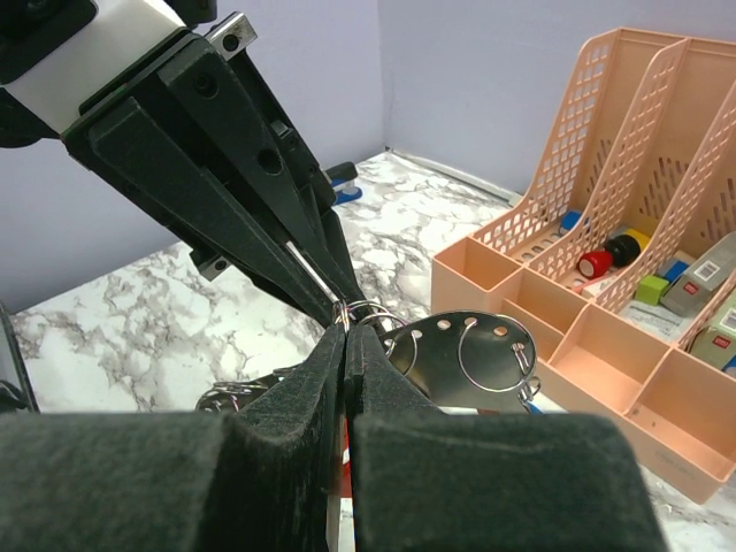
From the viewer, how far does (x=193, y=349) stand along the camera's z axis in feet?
1.813

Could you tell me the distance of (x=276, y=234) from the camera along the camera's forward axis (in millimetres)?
173

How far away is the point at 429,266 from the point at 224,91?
0.514 meters

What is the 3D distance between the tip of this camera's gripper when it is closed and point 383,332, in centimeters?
3.0

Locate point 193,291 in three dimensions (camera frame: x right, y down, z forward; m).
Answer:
(-0.248, 0.019, 0.635)

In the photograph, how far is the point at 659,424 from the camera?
1.431 feet

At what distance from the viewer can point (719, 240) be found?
56.4 centimetres

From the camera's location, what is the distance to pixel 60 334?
58.6 cm

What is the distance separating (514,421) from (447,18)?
83.0 centimetres

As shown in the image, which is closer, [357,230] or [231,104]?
[231,104]

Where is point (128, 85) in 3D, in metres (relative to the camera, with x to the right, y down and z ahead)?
(-0.080, -0.064, 0.149)

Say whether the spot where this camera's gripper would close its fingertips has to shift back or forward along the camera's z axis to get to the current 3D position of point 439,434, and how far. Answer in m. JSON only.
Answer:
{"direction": "back", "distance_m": 0.116}

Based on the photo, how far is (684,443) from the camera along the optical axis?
42.0cm

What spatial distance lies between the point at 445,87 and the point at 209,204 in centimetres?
73.9

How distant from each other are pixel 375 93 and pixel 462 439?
96.1 cm

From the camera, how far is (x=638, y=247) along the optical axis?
0.596 m

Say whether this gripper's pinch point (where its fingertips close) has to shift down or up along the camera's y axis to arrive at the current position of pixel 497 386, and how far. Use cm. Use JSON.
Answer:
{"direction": "down", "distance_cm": 2.3}

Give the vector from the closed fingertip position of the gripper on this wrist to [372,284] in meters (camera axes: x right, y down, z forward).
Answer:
(0.009, -0.009, 0.476)

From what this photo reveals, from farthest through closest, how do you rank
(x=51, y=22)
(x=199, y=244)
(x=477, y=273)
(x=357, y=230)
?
(x=357, y=230)
(x=477, y=273)
(x=199, y=244)
(x=51, y=22)

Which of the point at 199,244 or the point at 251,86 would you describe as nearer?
the point at 251,86

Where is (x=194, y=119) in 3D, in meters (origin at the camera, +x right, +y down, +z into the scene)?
(-0.060, -0.054, 0.153)

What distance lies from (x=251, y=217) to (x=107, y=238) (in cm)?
64.4

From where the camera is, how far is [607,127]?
608 mm

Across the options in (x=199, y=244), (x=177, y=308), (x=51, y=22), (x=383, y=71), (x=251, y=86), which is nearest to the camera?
(x=51, y=22)

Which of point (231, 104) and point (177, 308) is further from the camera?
point (177, 308)

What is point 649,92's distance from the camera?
496 millimetres

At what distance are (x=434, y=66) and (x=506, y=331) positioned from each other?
0.743 m
